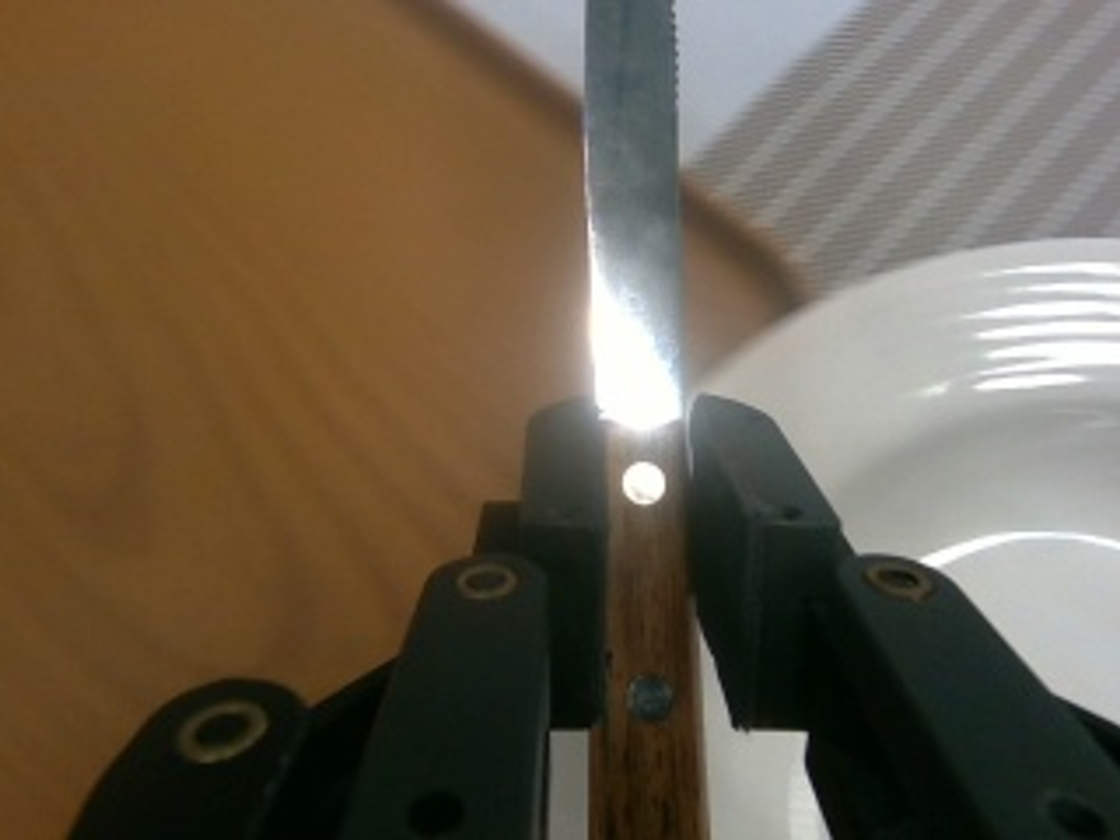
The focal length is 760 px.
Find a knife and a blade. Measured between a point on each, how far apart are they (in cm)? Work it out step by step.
Knife: at (645, 785), depth: about 8.2 cm
Blade: at (645, 281), depth: about 9.5 cm
Gap across the image: about 5.7 cm
Depth gap = 9.5 - 8.2 = 1.3 cm
Straight-line distance = sqrt(gap across the image^2 + depth gap^2) = sqrt(5.7^2 + 1.3^2) = 5.8 cm
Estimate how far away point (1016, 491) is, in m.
0.151
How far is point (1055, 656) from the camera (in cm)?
14.8
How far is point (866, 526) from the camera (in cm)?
14.7
